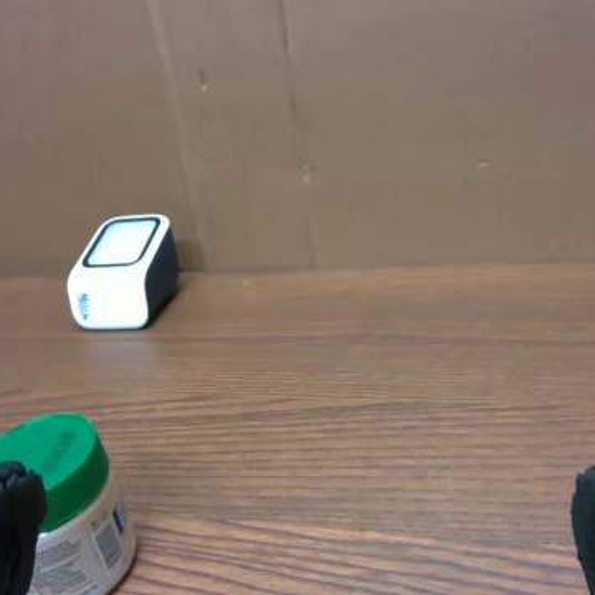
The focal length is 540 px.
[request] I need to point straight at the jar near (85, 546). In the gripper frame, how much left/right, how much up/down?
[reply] 11.6 cm to the left; 15.1 cm down
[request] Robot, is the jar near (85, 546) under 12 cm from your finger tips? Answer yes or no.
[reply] no
